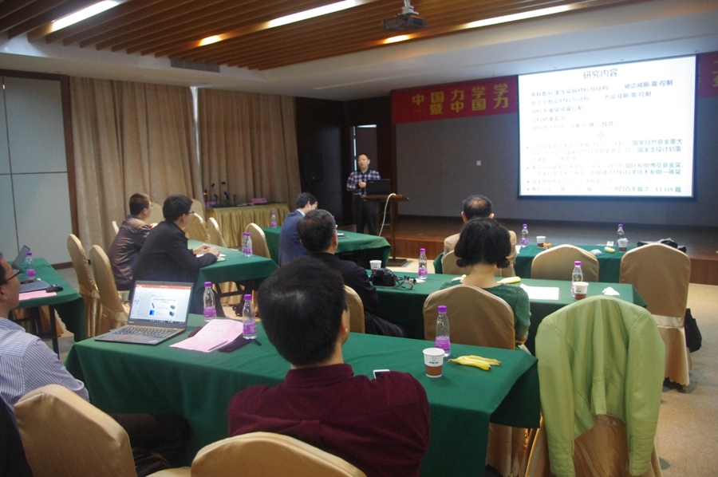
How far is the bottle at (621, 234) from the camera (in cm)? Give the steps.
Endpoints: (621, 224), (622, 248)
Real span: about 20.3 cm
Span in the image = sqrt((622 - 621)^2 + (248 - 224)^2) = 24 px
Focal length: about 600 px
Distance from the camera = focal length * real span / span in the image = 600 * 20.3 / 24 = 507.5 cm
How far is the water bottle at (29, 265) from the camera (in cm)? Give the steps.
Endpoints: (27, 252), (32, 280)
Real span: about 20.5 cm
Span in the image = sqrt((32 - 27)^2 + (280 - 252)^2) = 28 px
Distance from the camera = focal length * real span / span in the image = 600 * 20.5 / 28 = 439.3 cm
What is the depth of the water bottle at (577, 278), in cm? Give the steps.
Endpoints: (575, 260), (573, 295)
Real span: about 19.1 cm
Span in the image = sqrt((575 - 573)^2 + (295 - 260)^2) = 35 px
Distance from the camera = focal length * real span / span in the image = 600 * 19.1 / 35 = 327.4 cm
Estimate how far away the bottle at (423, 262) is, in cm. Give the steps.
Endpoints: (422, 248), (422, 280)
Real span: about 21.3 cm
Span in the image = 280 - 248 = 32 px
Distance from the camera = focal length * real span / span in the image = 600 * 21.3 / 32 = 399.4 cm
